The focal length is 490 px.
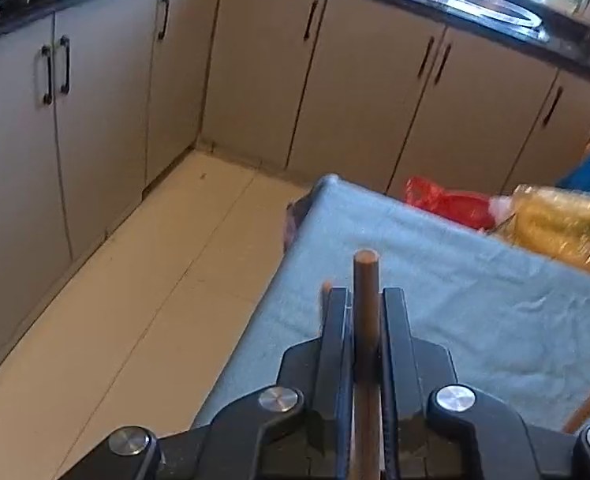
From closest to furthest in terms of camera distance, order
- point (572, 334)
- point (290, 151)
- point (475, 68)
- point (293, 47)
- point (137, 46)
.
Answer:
1. point (572, 334)
2. point (137, 46)
3. point (475, 68)
4. point (293, 47)
5. point (290, 151)

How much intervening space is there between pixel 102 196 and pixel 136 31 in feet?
1.510

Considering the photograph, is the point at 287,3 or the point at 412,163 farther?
the point at 412,163

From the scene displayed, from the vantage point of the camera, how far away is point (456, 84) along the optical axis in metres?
1.360

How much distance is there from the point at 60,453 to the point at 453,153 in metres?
1.424

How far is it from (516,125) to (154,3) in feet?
3.698

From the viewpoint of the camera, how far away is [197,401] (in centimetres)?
110.0

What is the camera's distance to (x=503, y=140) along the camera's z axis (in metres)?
1.415

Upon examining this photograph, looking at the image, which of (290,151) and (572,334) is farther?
(290,151)

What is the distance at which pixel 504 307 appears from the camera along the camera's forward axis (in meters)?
0.495

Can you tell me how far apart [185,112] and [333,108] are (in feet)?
1.674

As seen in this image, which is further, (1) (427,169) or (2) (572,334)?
(1) (427,169)

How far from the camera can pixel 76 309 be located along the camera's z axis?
1212 millimetres

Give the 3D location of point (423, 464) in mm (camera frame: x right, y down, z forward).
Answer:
(19, 37, 71)

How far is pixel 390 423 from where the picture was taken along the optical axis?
0.264ft

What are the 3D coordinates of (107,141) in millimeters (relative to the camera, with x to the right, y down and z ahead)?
(-503, -244, 1202)

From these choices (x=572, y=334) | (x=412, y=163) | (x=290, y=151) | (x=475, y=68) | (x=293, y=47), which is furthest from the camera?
(x=290, y=151)

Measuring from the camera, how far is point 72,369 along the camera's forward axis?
108.1 centimetres

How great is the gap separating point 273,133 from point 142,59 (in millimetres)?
621

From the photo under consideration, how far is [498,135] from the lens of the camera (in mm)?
1412

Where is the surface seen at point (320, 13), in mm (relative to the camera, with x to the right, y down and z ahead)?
(65, -687, 1363)

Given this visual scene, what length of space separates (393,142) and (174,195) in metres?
0.765

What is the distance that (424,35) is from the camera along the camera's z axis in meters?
1.300
